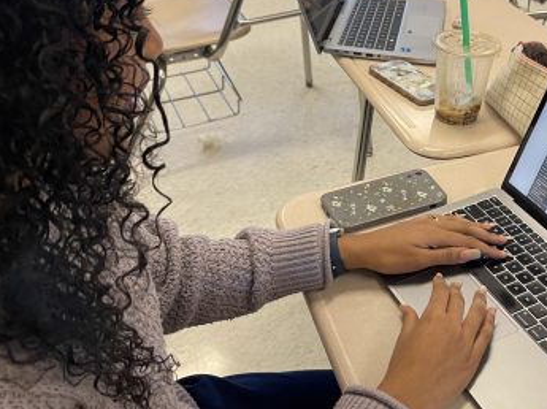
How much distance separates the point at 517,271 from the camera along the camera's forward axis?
86 centimetres

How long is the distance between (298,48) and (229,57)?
0.31m

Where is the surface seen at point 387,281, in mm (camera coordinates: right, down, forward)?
(141, 95, 891)

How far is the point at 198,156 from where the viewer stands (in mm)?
2513

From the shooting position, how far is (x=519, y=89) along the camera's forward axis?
118 centimetres

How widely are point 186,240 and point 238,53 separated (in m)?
2.28

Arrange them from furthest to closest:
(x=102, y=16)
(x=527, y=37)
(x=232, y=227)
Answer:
(x=232, y=227) → (x=527, y=37) → (x=102, y=16)

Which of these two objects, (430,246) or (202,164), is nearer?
(430,246)

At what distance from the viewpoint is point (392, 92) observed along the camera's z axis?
4.43 ft

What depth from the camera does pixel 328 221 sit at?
39.3 inches

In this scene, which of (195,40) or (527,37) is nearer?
(527,37)

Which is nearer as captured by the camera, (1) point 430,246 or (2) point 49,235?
(2) point 49,235

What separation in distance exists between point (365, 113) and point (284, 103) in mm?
1147

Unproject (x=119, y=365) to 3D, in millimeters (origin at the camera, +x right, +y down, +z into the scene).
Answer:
(-129, 136, 638)

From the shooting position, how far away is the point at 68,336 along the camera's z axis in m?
0.58

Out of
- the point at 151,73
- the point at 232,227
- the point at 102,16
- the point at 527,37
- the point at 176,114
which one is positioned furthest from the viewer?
the point at 176,114

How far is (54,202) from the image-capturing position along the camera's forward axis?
0.57 metres

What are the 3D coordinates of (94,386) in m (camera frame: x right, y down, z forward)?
(-0.14, 0.14, 0.59)

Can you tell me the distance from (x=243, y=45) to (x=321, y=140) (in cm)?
86

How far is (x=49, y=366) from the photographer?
0.56 meters

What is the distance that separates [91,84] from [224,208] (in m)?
1.70

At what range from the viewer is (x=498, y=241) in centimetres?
89

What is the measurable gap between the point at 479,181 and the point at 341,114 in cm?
166
